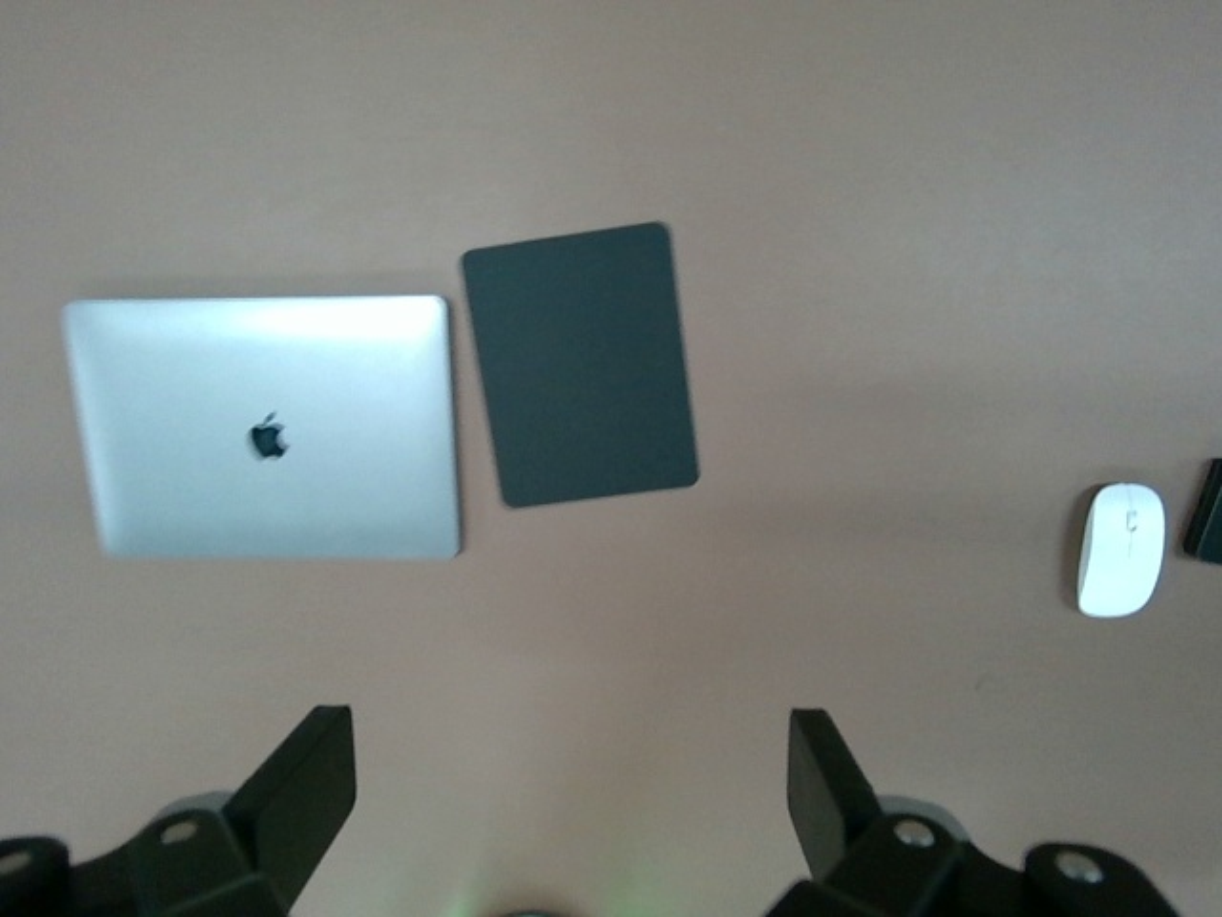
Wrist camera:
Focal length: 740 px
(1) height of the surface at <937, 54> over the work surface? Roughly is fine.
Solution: 0 centimeters
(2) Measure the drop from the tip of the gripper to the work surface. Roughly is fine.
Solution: 44 centimeters
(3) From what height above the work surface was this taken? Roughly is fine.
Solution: 59 centimeters
